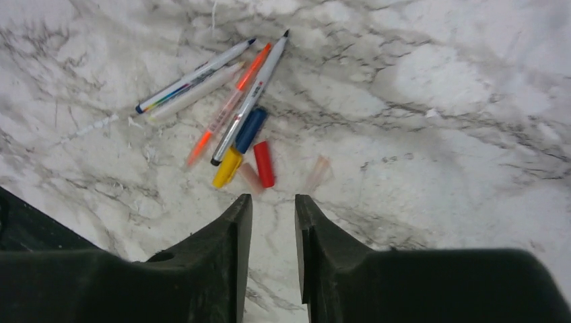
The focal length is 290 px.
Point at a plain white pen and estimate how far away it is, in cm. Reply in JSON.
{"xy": [191, 92], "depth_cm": 25.6}
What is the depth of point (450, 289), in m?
0.032
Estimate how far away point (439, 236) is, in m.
0.247
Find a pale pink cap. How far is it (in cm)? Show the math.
Position in the image: (250, 179)
Edges: (241, 165), (262, 192)
Size in the image = sqrt((262 - 241)**2 + (192 - 165)**2) = 34 px
True size ~ 3.2 cm
Distance from the camera = focal length * true size / size in the image = 290 * 3.2 / 34 = 27.3 cm
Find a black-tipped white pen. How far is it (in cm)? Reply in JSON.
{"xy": [260, 78], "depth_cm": 23.9}
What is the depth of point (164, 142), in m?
0.290
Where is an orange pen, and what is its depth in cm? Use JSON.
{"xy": [229, 108], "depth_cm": 25.4}
